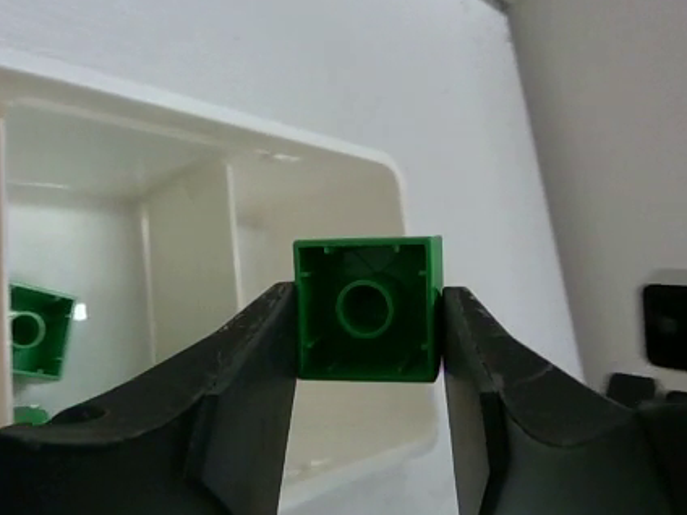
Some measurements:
> whats the distance to the green brick at x=370, y=313 from the gripper fingers
0.3 inches
> Which side of the fingers is the white tray at x=323, y=157 on, and how far over?
left by 1.2 inches
> Along the gripper's pointing direction, would the white tray at x=323, y=157 lie beyond a 8 inches advance?
no
